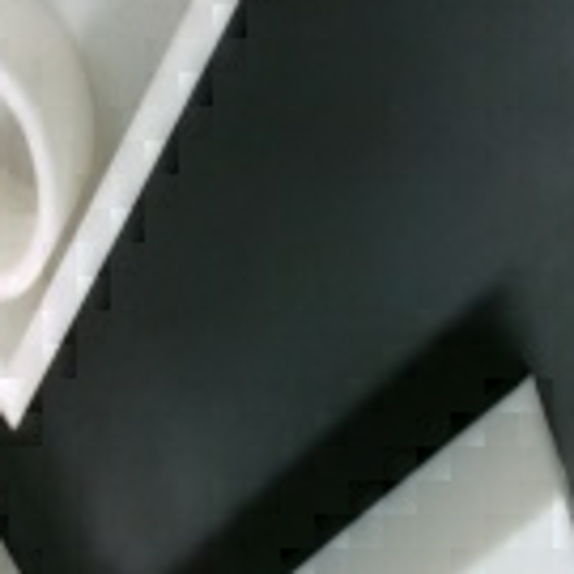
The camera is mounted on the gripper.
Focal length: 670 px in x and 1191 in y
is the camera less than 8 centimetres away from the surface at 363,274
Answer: no
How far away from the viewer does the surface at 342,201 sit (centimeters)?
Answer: 16.8 centimetres from the camera.
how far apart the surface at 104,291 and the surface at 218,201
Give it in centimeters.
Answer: Best guess: 3.6 centimetres.
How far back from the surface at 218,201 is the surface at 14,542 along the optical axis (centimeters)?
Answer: By about 3.4 centimetres.
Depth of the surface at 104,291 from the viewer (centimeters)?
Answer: Close to 18.0 centimetres.
